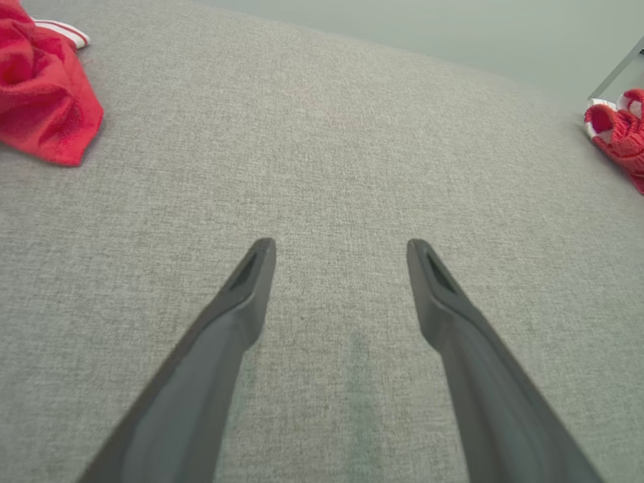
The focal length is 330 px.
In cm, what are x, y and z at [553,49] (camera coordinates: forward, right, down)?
(61.3, 46.4, -38.5)

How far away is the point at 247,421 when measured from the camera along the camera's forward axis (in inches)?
4.75

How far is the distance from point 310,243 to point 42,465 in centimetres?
12.4

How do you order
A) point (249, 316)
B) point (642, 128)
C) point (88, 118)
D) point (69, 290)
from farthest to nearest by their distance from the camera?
point (642, 128)
point (88, 118)
point (69, 290)
point (249, 316)

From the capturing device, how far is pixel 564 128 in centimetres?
30.7

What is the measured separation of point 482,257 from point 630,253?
0.131m

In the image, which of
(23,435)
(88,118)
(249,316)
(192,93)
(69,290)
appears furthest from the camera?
(192,93)

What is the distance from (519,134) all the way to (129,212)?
29.3 centimetres

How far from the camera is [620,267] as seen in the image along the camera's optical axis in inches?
8.08

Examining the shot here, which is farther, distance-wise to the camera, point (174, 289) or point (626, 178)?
point (626, 178)

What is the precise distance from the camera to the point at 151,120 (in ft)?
0.579

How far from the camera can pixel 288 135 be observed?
194 millimetres

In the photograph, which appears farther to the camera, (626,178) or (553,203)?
(626,178)

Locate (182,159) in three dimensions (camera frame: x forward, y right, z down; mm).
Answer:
(167, -72, -42)

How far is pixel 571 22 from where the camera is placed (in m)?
0.573

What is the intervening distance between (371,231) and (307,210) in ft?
0.115

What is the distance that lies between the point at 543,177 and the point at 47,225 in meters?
0.301

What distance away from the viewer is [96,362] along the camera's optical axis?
11.7cm

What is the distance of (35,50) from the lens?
0.156m

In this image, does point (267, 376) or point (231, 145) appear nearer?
point (267, 376)

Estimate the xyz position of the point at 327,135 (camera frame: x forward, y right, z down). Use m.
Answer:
(0.203, 0.003, -0.067)

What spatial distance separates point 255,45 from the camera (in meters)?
0.252

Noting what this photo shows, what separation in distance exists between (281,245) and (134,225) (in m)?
0.064
